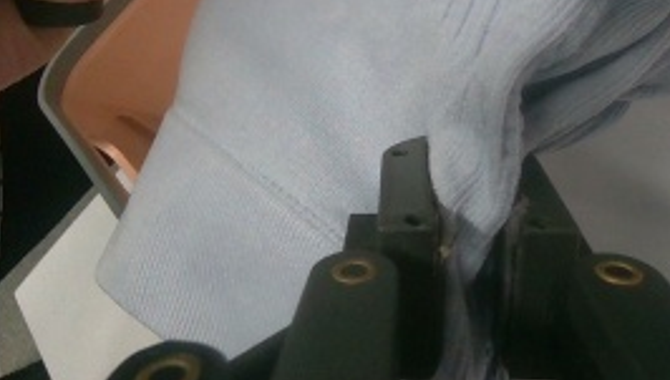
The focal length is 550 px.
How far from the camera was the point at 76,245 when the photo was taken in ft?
1.311

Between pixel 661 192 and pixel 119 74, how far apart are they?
31.1 cm

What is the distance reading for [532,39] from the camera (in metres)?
0.082

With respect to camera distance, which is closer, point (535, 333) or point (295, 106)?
point (535, 333)

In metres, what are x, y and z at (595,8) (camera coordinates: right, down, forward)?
(0.041, -0.028, 0.080)

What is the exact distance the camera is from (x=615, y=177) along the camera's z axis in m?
0.226

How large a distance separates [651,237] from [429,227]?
0.176 meters

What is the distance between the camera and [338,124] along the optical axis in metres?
0.113

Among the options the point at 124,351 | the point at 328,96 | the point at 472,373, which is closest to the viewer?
the point at 472,373

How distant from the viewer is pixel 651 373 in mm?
51

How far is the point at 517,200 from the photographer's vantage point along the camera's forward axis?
0.275ft

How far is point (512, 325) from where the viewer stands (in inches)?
3.01

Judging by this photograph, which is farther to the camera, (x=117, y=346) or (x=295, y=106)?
(x=117, y=346)

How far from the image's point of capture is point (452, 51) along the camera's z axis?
0.306ft

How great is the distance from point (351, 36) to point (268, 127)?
29 mm

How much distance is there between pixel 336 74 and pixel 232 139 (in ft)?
0.111

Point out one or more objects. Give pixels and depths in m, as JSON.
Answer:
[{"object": "smooth knit", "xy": [396, 46], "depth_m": 0.105}]

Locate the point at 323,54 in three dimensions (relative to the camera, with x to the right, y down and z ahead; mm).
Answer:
(-2, -30, 121)
